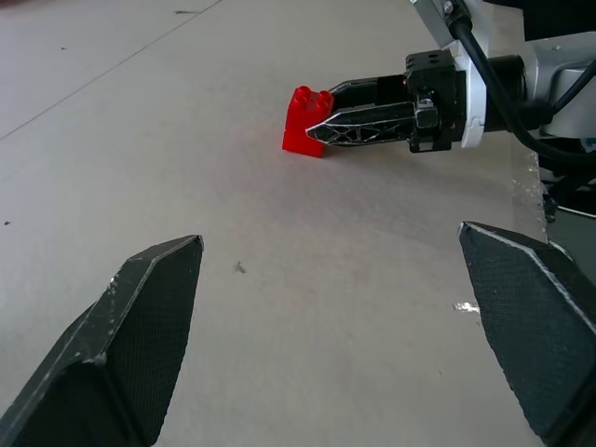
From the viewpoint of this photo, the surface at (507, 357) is 8.0cm away.
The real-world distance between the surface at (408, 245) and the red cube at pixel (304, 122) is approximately 11.5cm.
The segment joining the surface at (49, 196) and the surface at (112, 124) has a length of 8.3cm.
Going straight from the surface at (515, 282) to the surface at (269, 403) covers 12.2cm.
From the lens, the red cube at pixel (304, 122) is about 26.6cm away.
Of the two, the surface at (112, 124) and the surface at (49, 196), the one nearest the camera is the surface at (49, 196).
